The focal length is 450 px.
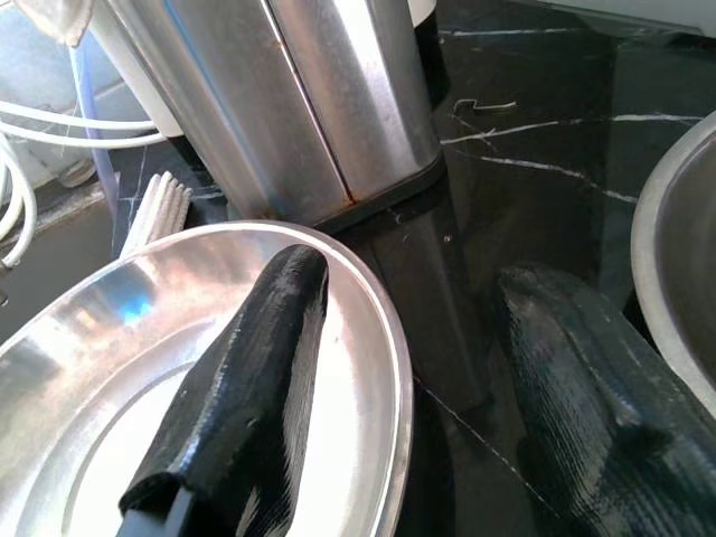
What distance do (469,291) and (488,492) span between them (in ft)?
0.249

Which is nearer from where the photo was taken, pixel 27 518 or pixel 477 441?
pixel 477 441

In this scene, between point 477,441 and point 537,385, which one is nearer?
point 537,385

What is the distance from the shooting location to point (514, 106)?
0.264 m

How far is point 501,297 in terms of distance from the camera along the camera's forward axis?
8.8 centimetres

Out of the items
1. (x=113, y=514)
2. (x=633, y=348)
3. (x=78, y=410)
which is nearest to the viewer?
(x=633, y=348)

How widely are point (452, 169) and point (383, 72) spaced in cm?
7.1

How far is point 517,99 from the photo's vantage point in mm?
269

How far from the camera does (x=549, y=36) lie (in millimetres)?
315

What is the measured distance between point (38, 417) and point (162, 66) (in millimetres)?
155

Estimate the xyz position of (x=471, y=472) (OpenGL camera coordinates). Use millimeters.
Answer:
(34, -61, -129)

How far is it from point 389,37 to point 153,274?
0.150 meters

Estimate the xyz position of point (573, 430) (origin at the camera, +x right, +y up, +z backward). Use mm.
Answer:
(32, -24, -65)

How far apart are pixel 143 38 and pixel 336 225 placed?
0.377 feet

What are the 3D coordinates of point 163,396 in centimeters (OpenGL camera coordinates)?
(-8.2, -5.6, -18.9)

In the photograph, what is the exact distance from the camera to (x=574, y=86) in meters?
0.259

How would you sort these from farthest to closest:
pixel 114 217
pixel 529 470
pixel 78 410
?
pixel 114 217, pixel 78 410, pixel 529 470

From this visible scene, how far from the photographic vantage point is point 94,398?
195 millimetres

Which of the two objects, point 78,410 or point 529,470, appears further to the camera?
point 78,410

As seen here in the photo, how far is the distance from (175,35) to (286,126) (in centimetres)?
5.5

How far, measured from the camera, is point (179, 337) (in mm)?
204

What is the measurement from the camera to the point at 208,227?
203 millimetres

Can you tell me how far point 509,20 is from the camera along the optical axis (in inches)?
14.00
